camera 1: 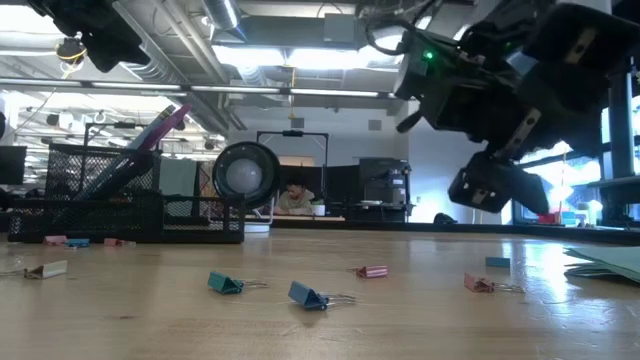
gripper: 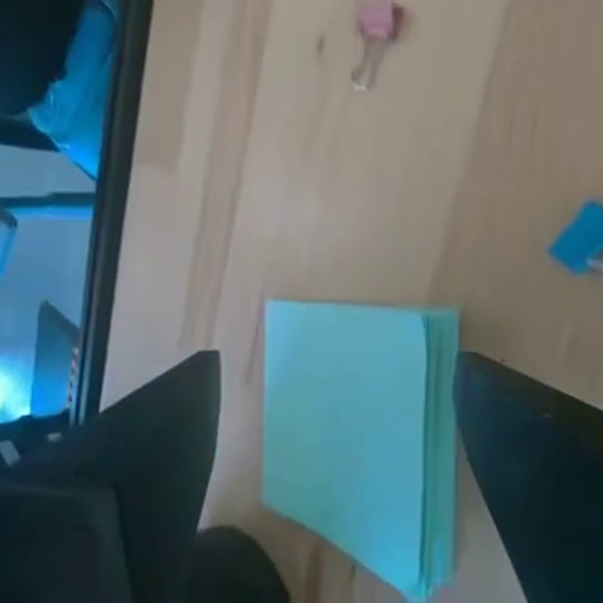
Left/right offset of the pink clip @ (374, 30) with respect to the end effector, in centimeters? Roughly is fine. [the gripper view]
2 cm right
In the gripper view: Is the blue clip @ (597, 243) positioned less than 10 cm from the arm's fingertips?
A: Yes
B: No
A
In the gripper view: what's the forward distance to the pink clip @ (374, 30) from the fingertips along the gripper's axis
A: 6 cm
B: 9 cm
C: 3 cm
B
